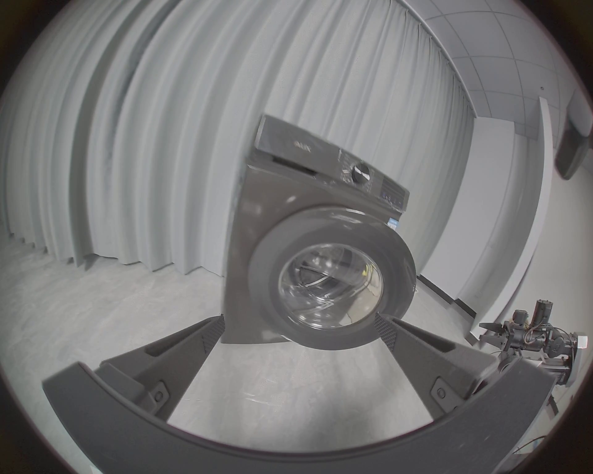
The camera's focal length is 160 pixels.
Depth of the surface at column 228, row 292 from the viewer? [cm] Digits only.
47.9

Give the depth of the surface at column 433, row 212 relative to the camera. [cm] Digits only.
154.2

How far does the surface at column 392, row 188 lie from the point of view of this shot? [cm] Digits only.
50.3

Is the surface at column 390, row 272 more remote from the camera than the surface at column 193, row 336? Yes or no?
yes

